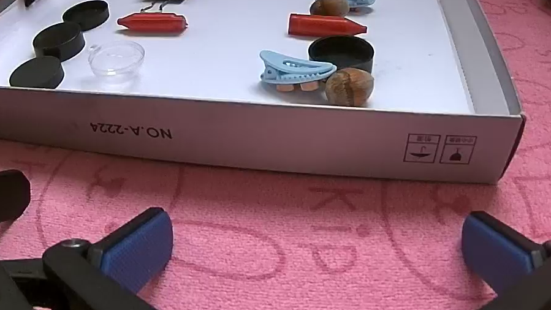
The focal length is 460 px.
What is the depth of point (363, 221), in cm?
16.4
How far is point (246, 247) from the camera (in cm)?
15.3
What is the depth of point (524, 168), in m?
0.185
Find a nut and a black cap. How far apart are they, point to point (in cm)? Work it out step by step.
Nut: pixel (349, 87), depth ≈ 20.4 cm
Black cap: pixel (342, 55), depth ≈ 23.4 cm
Difference across the image ≈ 1.8 cm
Depth difference = 23.4 − 20.4 = 3.0 cm
Distance = √(difference across the image² + depth difference²) = √(1.8² + 3.0²) = 3.5 cm
